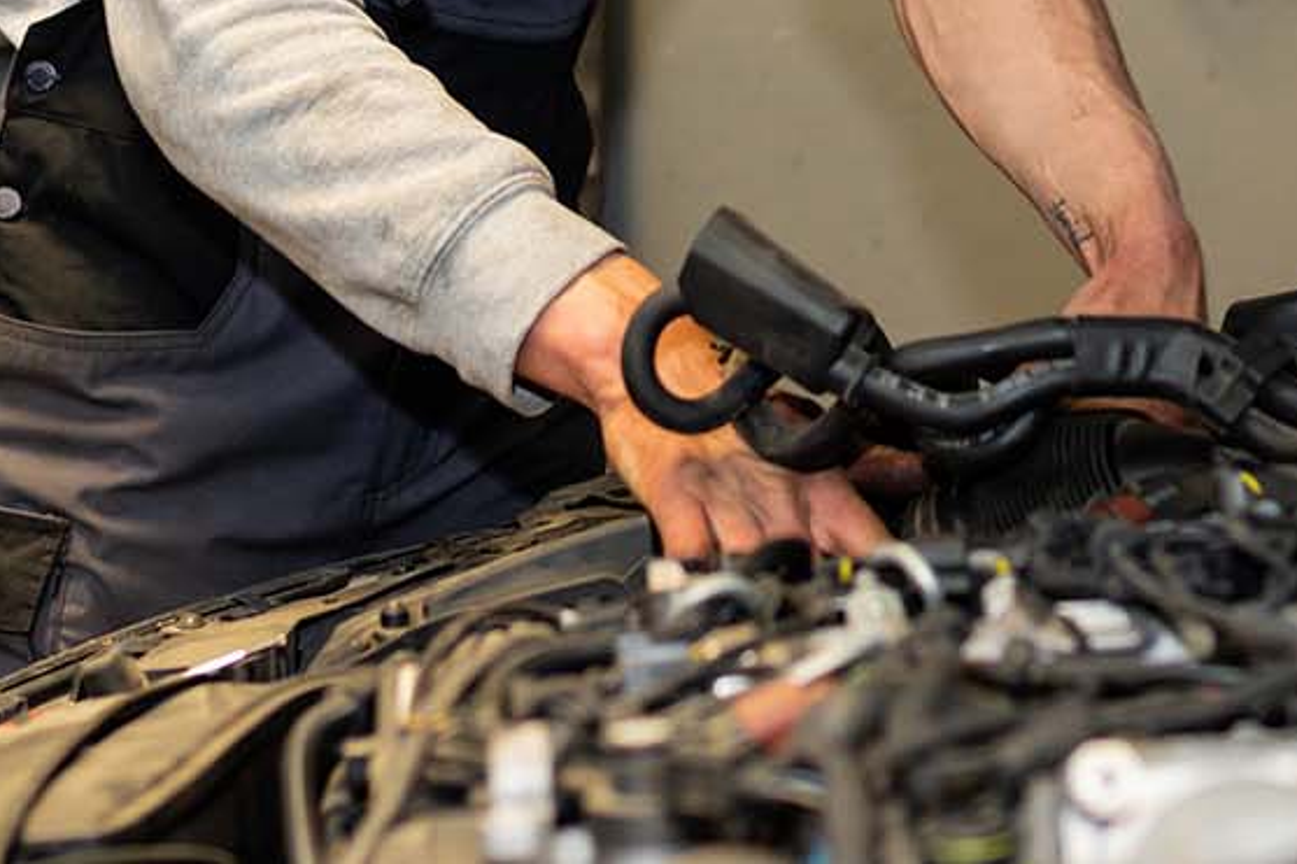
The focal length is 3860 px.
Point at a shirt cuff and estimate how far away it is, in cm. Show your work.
Position in the image: (506, 287)
Edges: (459, 369), (555, 196)
Apparent span = √((555 - 459)² + (369 - 196)²) = 198 px
Physical span ≈ 10.1 cm
Distance = focal length · physical span / apparent span = 3860 · 10.1 / 198 = 196.9 cm
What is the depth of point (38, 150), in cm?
226.0
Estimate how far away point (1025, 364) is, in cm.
175.9
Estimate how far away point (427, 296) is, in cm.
199.2
